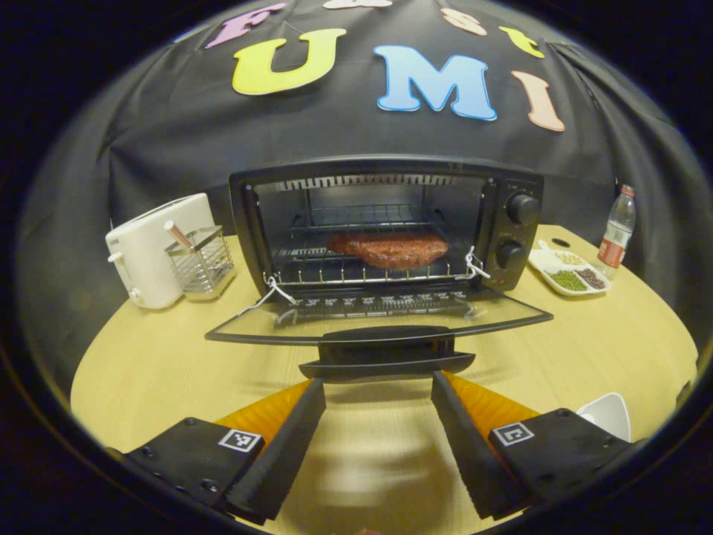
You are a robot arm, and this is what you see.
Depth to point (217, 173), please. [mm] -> 539 millimeters.
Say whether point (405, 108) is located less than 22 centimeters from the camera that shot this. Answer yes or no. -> No.
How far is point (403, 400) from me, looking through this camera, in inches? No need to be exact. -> 7 inches.
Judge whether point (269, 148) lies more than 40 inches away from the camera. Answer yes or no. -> No.
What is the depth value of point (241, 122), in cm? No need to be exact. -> 48 centimeters.
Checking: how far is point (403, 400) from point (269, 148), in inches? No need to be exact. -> 26 inches.
